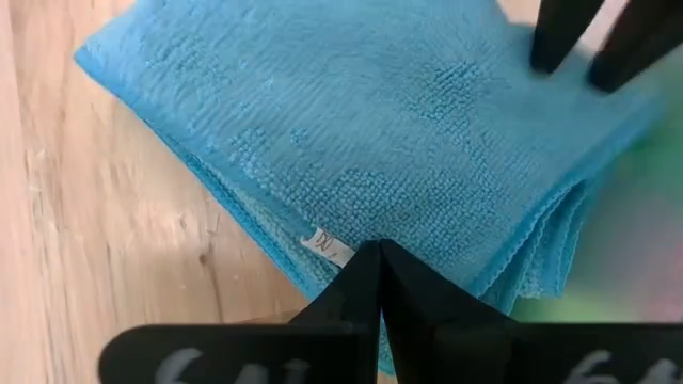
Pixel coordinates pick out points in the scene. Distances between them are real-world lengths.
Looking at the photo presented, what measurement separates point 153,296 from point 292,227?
57 mm

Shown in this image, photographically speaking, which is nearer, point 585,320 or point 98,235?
point 98,235

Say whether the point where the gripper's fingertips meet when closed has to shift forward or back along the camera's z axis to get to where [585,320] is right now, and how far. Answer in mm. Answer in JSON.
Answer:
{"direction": "forward", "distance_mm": 29}

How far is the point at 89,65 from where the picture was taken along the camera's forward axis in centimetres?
9.9

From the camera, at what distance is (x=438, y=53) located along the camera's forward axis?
11.6cm

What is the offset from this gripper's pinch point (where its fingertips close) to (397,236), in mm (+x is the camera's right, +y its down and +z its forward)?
(7, -6, 0)

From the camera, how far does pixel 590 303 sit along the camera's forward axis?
0.140m

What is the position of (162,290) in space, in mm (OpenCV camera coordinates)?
(-63, 33, 118)

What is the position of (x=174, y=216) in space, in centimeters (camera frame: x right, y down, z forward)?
(-6.0, 0.7, 12.1)

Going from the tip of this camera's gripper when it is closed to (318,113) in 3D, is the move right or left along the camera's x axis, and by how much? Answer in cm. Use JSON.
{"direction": "left", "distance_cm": 1.8}

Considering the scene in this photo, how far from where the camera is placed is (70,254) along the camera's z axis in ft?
0.377

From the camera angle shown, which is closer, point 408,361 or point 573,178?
point 408,361

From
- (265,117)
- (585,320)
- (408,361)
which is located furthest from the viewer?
(585,320)

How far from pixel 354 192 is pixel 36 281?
0.109 m

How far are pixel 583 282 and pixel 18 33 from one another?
0.758 feet

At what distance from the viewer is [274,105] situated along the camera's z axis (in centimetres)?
10.5

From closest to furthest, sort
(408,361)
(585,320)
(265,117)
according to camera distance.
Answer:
(408,361)
(265,117)
(585,320)

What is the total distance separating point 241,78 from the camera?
0.343 feet

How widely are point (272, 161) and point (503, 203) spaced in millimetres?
77

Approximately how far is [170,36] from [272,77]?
0.032 meters

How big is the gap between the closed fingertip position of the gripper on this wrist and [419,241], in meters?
0.015

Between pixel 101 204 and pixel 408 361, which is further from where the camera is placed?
pixel 101 204

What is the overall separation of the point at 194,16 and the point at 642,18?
12.2 cm

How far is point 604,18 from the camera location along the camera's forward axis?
0.516ft

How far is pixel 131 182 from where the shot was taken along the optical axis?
120 mm

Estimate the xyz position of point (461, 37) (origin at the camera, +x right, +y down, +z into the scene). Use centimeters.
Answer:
(4.0, -5.4, 11.8)

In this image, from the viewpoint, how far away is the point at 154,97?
0.101m
